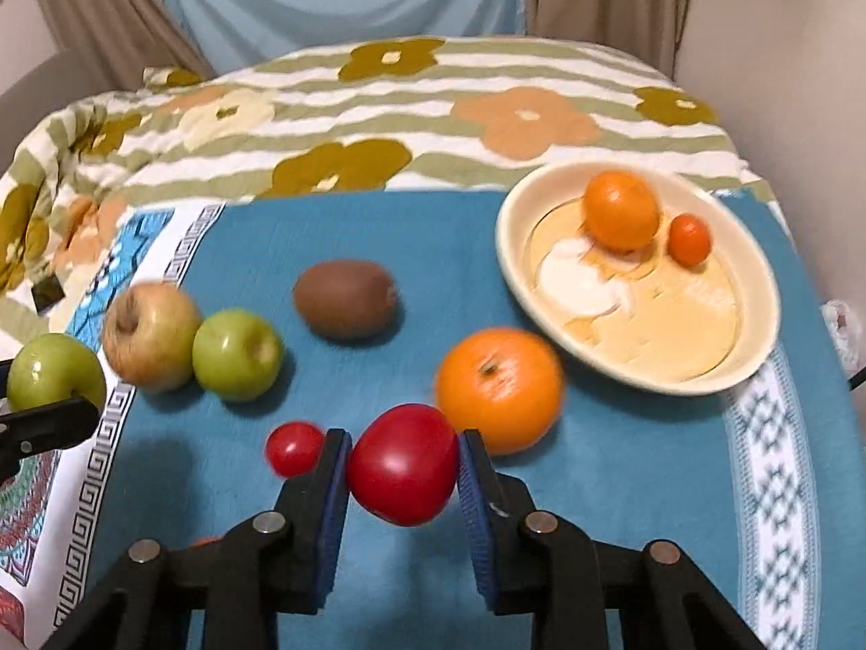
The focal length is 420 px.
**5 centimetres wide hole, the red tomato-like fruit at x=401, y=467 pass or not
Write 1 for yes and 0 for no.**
1

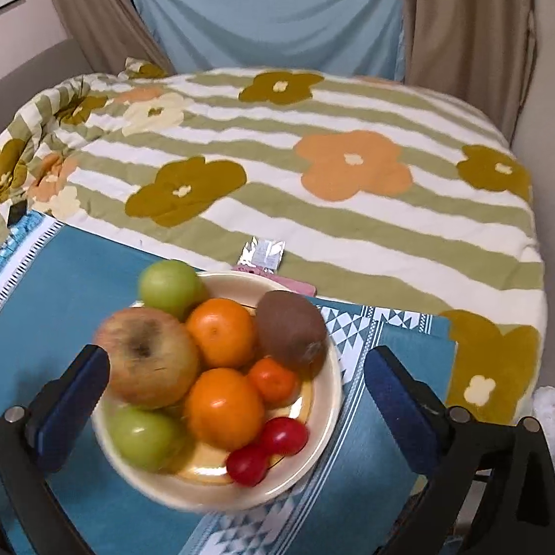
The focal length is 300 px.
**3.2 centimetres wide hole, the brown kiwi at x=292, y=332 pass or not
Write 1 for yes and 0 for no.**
0

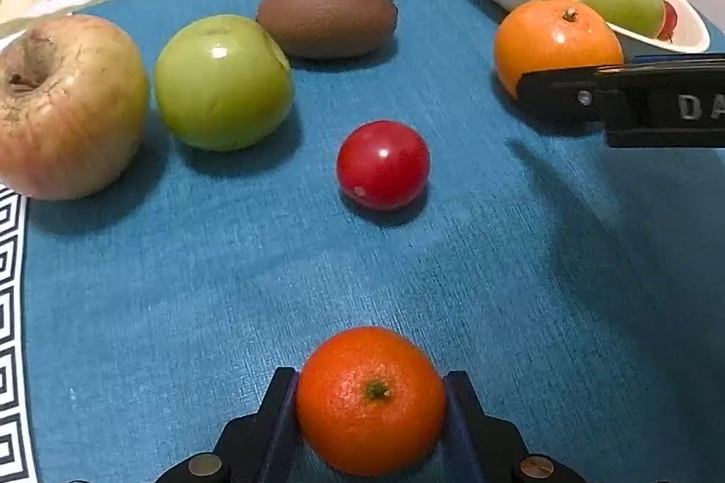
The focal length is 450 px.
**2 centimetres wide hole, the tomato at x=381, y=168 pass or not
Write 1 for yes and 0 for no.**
0

